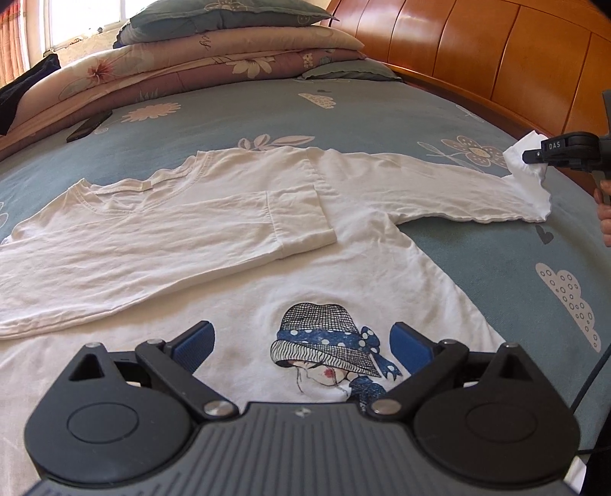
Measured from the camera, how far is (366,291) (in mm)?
211

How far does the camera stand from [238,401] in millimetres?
148

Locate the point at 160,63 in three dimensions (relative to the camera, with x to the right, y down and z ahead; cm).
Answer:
(-41.0, -56.1, 60.4)

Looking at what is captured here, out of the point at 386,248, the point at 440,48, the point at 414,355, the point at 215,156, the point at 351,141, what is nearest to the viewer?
the point at 414,355

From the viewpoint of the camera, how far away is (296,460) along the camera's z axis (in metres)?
0.043

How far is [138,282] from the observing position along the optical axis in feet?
0.658

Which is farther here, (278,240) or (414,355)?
(278,240)

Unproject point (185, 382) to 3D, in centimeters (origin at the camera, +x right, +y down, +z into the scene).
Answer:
(-3.2, 3.4, 6.8)

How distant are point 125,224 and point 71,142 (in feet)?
1.591

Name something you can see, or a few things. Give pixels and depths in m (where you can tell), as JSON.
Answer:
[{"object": "white long-sleeved shirt", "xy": [237, 237], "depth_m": 0.243}, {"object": "wooden headboard", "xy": [497, 57], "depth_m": 0.546}, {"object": "blue-grey patterned bedspread", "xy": [382, 111], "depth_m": 0.562}, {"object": "blue spotted band", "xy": [325, 343]}]

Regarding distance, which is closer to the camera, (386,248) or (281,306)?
(281,306)

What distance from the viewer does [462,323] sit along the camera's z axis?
18.8 cm

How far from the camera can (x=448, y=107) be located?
69.3 cm

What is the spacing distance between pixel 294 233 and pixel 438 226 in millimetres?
152

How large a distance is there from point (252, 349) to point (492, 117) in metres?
0.900

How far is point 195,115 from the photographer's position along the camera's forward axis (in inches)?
19.66

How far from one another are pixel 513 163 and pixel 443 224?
187 millimetres

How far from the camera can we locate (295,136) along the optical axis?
412 mm
